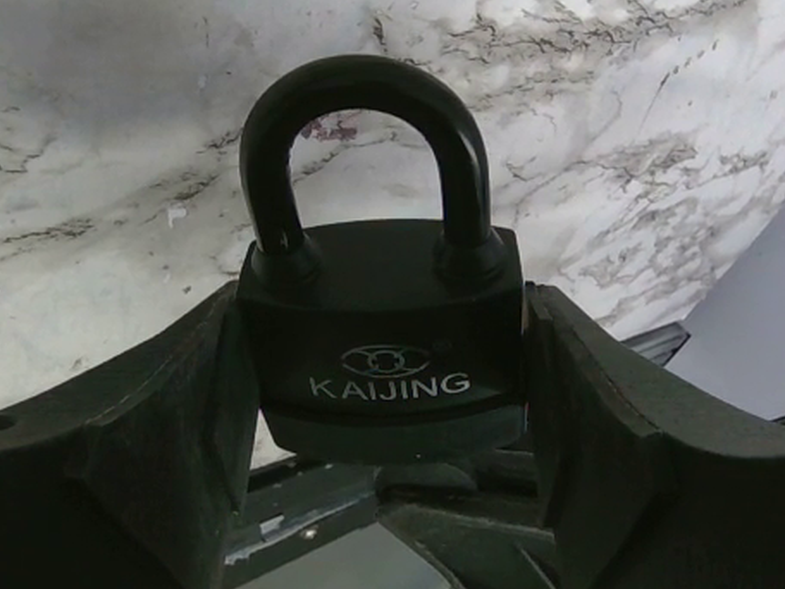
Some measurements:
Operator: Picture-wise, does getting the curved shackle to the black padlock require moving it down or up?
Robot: down
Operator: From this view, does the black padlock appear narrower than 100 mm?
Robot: yes
